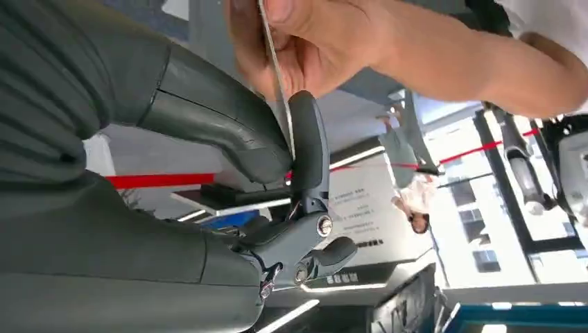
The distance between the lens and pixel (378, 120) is 4.58 m.
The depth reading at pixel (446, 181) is 5.61 m.
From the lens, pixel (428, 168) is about 3.23 m away.
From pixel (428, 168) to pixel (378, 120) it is 1.55 m.
